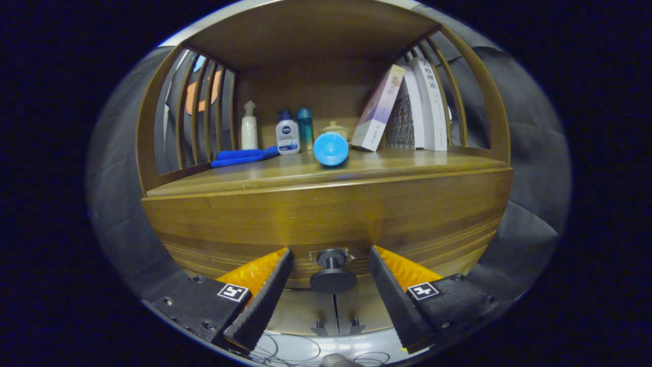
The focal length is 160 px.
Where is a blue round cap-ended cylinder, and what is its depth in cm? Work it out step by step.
Position in the image: (330, 149)
Edge pixels: (313, 149), (349, 149)
Span in the image = 349 − 313 = 36 px
True span ≈ 3.3 cm
Depth = focal length × true span ÷ span in the image = 160 × 3.3 ÷ 36 = 14.7 cm
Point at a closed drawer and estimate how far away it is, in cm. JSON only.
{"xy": [326, 219], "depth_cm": 12.6}
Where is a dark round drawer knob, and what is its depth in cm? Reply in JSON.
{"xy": [333, 272], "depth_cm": 10.1}
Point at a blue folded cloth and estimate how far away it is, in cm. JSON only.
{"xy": [242, 156], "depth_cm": 31.2}
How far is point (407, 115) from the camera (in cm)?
30.1
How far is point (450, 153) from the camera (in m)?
0.22
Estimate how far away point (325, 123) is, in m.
0.43
